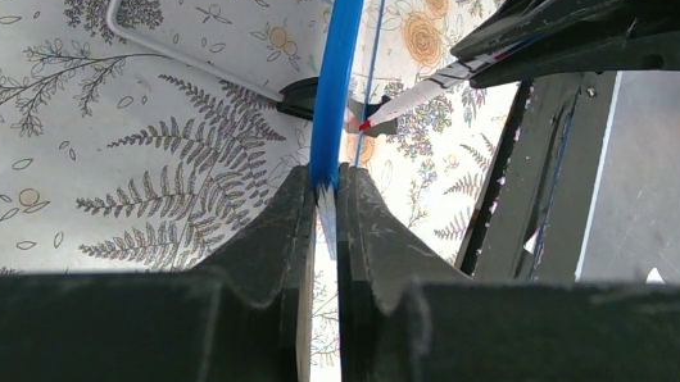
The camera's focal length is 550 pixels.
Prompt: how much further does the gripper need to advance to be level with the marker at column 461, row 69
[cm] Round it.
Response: The fingertips would draw even with the marker at column 461, row 69 after a forward move of 10 cm.

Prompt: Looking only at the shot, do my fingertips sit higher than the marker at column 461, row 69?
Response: No.

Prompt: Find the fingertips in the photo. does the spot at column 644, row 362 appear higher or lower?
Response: In the photo, the spot at column 644, row 362 appears lower than the fingertips.

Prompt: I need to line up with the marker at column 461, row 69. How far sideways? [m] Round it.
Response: To be in line with the marker at column 461, row 69, the fingertips should slide 0.06 m to the right.

